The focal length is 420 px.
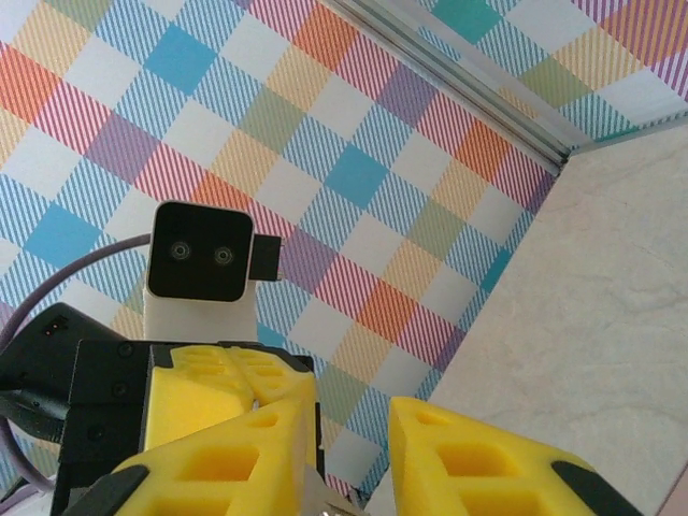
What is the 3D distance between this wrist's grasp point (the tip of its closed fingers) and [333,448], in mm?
730

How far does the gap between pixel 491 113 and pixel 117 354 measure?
770 millimetres

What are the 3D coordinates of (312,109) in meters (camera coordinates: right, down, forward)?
(-0.046, -0.261, 0.730)

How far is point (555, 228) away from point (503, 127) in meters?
0.237

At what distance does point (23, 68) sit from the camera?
65.3cm

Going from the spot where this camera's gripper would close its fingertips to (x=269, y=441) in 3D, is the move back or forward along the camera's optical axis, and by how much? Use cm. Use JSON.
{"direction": "back", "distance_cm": 2.1}

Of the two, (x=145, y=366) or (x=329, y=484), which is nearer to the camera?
(x=145, y=366)

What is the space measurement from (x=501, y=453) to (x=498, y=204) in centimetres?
79.0

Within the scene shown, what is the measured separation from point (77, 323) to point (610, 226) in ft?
1.956

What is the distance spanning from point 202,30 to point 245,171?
9.52 inches

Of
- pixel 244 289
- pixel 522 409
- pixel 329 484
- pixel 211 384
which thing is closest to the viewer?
pixel 211 384

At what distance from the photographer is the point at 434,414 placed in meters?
0.081

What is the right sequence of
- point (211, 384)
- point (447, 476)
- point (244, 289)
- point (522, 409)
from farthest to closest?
point (522, 409)
point (244, 289)
point (211, 384)
point (447, 476)

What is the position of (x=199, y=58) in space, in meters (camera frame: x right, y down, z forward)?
(-0.232, -0.334, 0.697)

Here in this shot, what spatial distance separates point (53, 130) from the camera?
66.3cm

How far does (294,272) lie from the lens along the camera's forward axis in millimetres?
733

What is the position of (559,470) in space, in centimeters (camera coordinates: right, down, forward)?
(3.2, 3.1, 6.1)

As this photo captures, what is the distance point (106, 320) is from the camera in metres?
0.687

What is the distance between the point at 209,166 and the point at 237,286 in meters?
0.569

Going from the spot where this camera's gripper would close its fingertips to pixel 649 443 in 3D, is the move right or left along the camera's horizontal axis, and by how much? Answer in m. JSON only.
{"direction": "right", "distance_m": 0.265}

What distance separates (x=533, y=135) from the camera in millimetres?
777

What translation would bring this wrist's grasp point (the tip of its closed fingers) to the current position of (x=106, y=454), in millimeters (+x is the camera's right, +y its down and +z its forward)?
(-87, 37, 61)

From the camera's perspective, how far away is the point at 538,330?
0.560m

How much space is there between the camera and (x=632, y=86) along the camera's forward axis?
0.572 metres

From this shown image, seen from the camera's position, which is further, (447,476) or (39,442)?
(39,442)

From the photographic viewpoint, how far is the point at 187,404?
0.110 m

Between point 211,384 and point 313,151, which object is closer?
point 211,384
